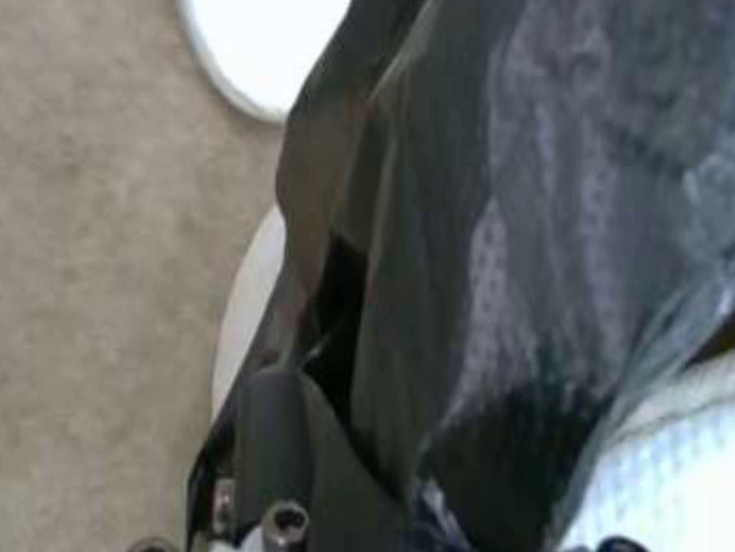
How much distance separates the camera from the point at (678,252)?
2.9 inches
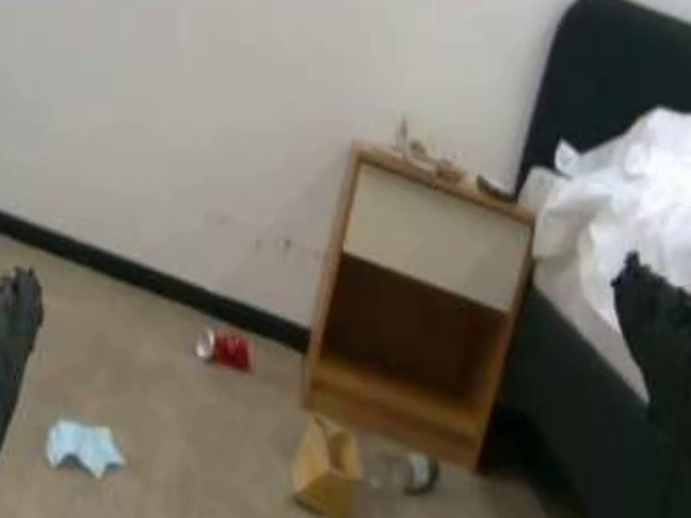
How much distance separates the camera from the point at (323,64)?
68.4 inches
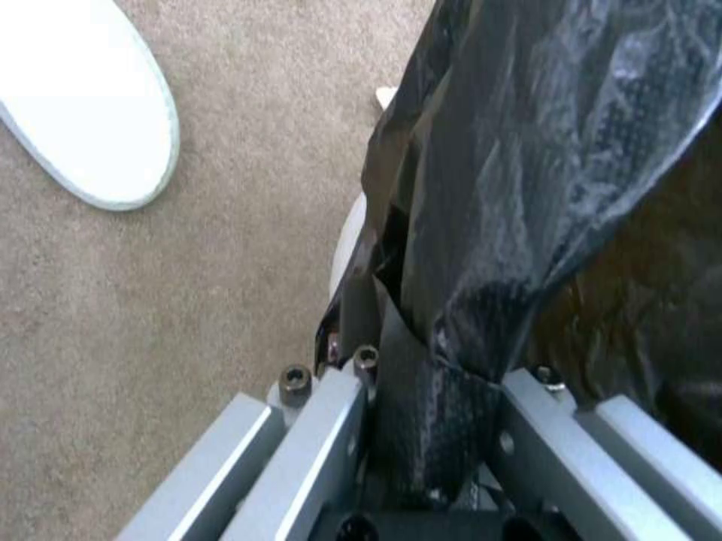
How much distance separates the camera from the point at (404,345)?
3.3 inches
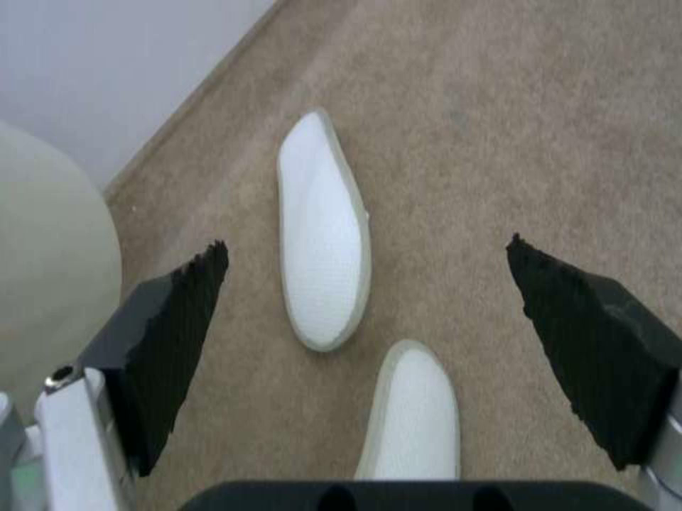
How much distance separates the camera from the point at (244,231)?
17.1 inches
